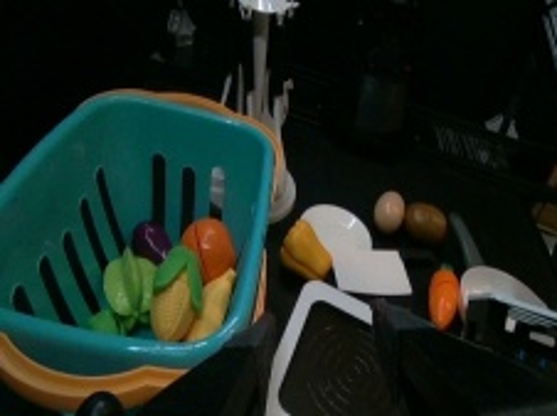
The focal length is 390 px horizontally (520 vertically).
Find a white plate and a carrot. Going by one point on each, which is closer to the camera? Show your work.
White plate: at (333, 227), depth ≈ 54.7 cm
Carrot: at (444, 286), depth ≈ 47.9 cm
Compare the depths: 47.9 < 54.7
Answer: carrot
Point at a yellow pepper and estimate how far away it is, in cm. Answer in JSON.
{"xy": [304, 252], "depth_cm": 44.3}
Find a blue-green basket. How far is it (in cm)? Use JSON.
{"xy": [119, 161], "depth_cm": 38.3}
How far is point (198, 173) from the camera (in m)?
0.41
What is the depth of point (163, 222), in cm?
42.1
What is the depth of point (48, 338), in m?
0.19
